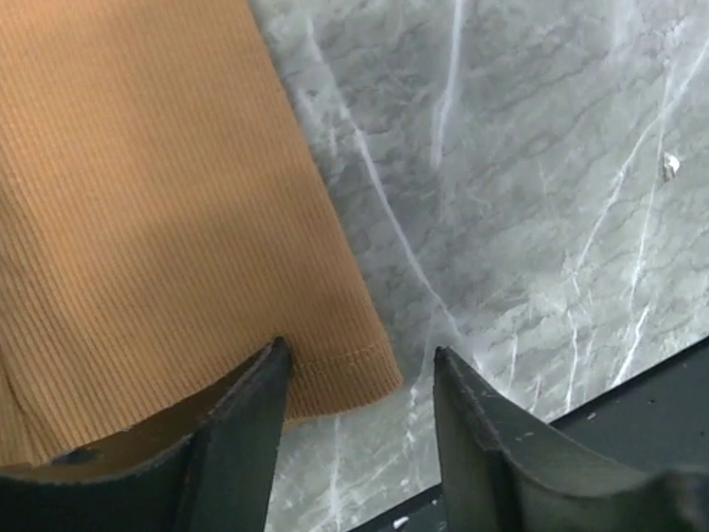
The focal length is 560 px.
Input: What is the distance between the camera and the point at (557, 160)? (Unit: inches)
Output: 6.5 inches
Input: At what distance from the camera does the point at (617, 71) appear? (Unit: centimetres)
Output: 16.1 centimetres
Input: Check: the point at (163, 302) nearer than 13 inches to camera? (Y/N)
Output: Y
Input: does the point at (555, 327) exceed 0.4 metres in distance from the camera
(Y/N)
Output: N
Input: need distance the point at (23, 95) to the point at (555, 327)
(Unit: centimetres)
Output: 15.9 centimetres
